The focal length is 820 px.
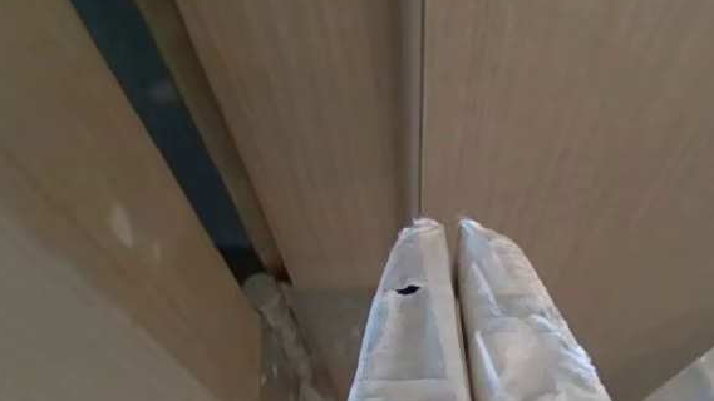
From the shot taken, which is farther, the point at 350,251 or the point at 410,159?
the point at 350,251

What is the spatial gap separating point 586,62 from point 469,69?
0.030 m

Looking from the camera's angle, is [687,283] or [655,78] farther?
[687,283]

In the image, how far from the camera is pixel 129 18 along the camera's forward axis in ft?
0.702

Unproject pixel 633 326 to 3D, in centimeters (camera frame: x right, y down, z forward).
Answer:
(14.7, 6.8, 42.9)

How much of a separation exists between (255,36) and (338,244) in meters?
0.140

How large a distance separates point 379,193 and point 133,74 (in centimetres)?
10.8

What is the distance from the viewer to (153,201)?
0.246m

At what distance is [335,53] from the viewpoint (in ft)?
0.757

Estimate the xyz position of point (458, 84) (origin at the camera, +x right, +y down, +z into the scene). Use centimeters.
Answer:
(2.8, -3.0, 22.4)

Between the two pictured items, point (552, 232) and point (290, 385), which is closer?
point (552, 232)

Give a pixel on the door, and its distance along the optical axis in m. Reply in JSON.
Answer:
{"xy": [705, 79], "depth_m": 0.223}

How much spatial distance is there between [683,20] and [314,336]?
281mm

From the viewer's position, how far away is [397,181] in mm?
293

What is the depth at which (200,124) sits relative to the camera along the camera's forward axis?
265mm

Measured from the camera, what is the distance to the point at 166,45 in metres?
0.227

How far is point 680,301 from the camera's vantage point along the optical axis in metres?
0.391

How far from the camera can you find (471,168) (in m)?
0.262
